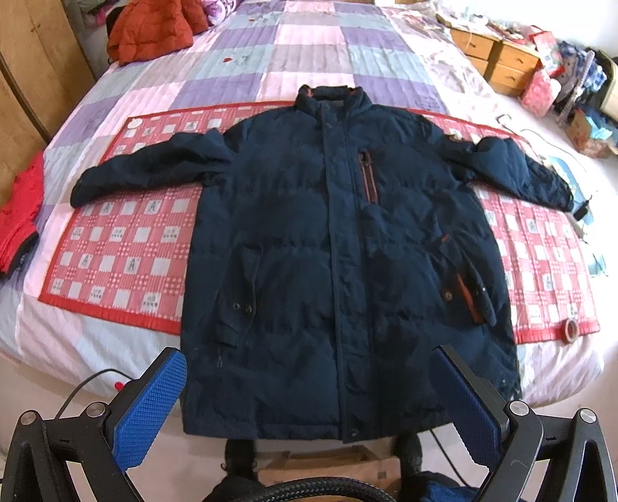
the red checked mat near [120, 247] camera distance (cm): 47.1
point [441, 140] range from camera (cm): 56.3
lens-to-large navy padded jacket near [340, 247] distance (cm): 45.8
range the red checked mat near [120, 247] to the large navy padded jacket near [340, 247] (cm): 50.5
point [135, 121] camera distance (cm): 65.1
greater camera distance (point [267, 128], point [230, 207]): point [267, 128]
